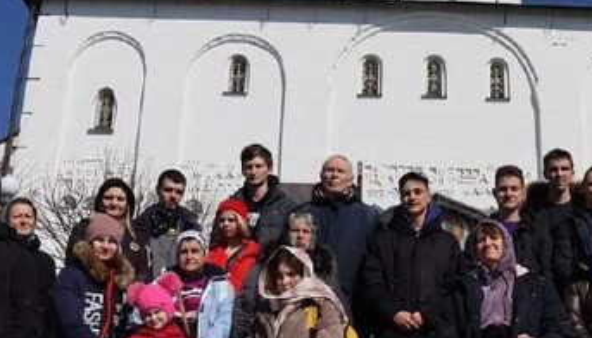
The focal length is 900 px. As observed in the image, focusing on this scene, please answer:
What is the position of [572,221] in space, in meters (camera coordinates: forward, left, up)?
(6.14, -1.91, -0.37)

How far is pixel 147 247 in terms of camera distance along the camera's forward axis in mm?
7025

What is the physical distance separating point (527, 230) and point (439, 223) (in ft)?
2.40

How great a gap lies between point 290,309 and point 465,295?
110 cm

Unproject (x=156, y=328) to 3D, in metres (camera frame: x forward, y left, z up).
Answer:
(5.42, 0.78, -0.91)

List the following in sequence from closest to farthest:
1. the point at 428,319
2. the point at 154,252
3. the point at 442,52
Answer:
1. the point at 428,319
2. the point at 154,252
3. the point at 442,52

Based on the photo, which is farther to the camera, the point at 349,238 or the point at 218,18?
the point at 218,18

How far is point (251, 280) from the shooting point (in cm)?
566

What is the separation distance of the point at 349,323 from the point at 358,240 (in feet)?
3.02

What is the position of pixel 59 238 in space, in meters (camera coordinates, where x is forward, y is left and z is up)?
(24.39, 5.96, -1.74)

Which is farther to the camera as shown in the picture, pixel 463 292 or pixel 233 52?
pixel 233 52

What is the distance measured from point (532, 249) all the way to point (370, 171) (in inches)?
771

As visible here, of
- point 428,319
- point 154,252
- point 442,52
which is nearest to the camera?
point 428,319

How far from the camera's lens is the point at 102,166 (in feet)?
86.1

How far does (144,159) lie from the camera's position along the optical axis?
86.4 feet

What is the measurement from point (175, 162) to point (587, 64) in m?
12.5

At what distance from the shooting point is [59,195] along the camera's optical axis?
1015 inches

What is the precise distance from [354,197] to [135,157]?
20369 millimetres

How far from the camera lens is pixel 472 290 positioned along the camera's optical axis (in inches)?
215

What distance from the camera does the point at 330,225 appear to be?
21.2ft

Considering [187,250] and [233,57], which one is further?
[233,57]

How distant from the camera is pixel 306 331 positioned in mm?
5097

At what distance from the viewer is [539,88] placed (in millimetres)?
26260
